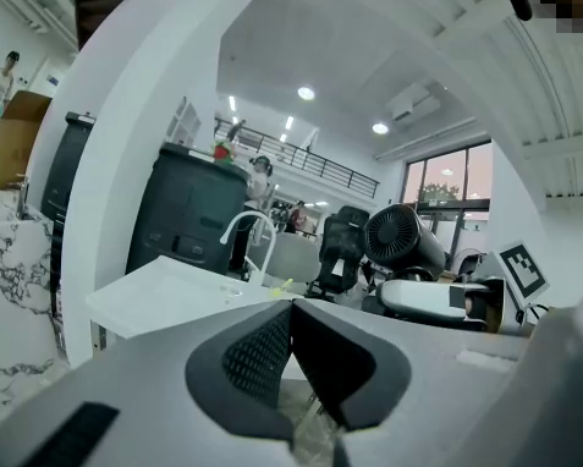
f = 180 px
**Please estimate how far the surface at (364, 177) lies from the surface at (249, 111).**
4.99 meters

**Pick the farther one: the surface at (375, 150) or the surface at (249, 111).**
The surface at (375, 150)

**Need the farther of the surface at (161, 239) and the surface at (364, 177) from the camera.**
The surface at (364, 177)

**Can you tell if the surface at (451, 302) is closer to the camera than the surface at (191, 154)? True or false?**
True

